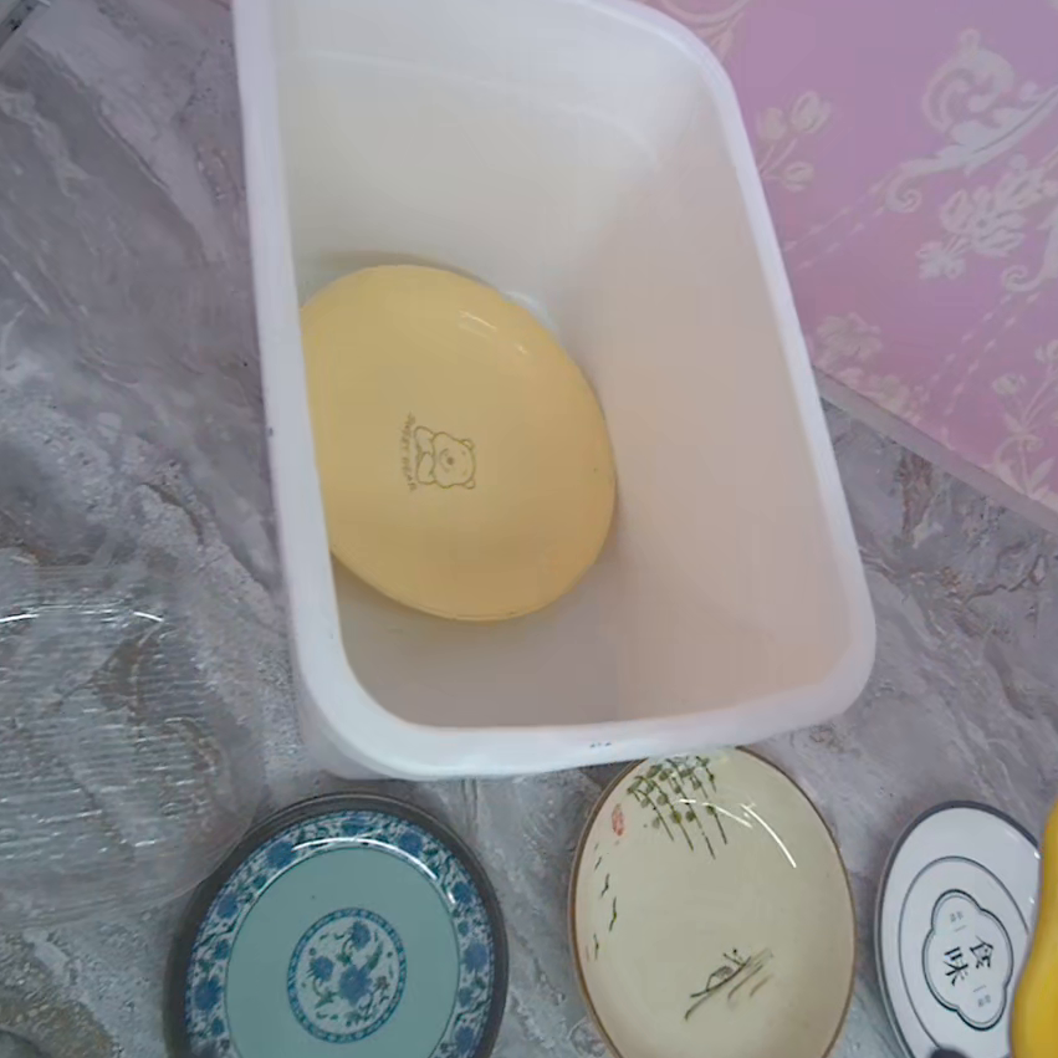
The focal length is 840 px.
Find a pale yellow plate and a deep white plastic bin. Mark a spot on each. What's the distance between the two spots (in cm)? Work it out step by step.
Pale yellow plate: pixel (456, 413), depth ≈ 48.8 cm
Deep white plastic bin: pixel (490, 123), depth ≈ 43.4 cm
Gap across the image ≈ 13.0 cm
Depth gap = 48.8 − 43.4 = 5.4 cm
Total distance = √(gap across the image² + depth gap²) = √(13.0² + 5.4²) = 14.1 cm
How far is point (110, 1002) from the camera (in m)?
0.35
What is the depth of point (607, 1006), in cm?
42.3
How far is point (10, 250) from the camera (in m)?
0.43
